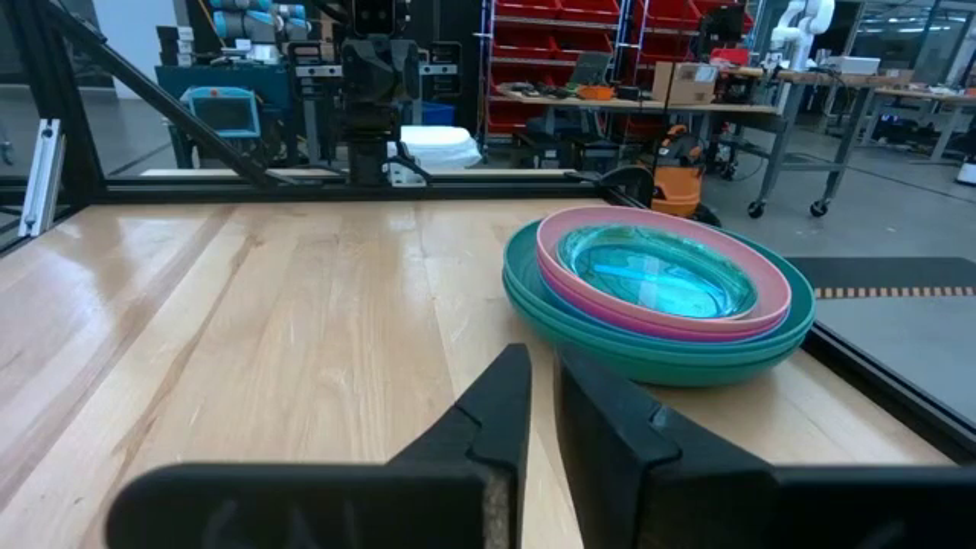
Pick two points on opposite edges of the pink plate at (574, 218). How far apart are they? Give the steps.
Actual size ≈ 18.6 cm
Edge pixels: (537, 244), (787, 306)
Size in the image = sqrt((787 - 537)^2 + (306 - 244)^2) = 258 px
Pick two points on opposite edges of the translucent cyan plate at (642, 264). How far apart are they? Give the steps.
Actual size ≈ 15.7 cm
Edge pixels: (560, 242), (755, 298)
Size in the image = sqrt((755 - 560)^2 + (298 - 242)^2) = 203 px
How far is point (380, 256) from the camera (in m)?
0.546
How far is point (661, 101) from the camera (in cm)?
308.5
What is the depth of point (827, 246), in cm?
309.4
